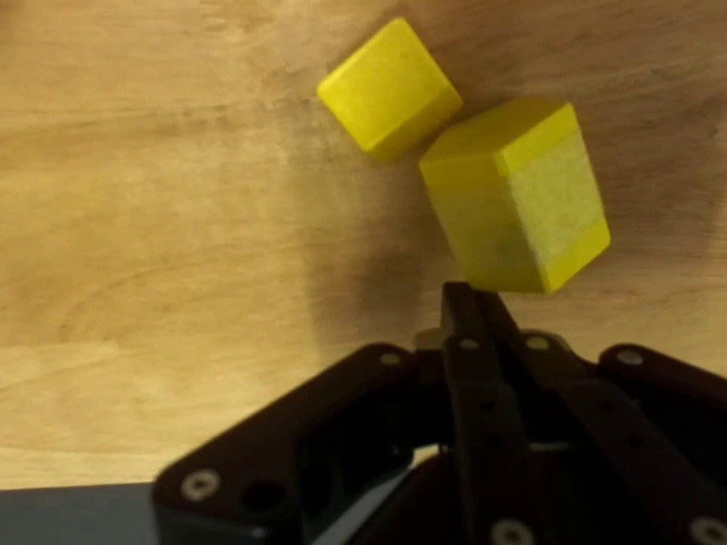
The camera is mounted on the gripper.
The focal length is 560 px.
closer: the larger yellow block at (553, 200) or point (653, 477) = point (653, 477)
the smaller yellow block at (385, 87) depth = 14.0 cm
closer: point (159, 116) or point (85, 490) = point (159, 116)
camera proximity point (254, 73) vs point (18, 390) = point (254, 73)
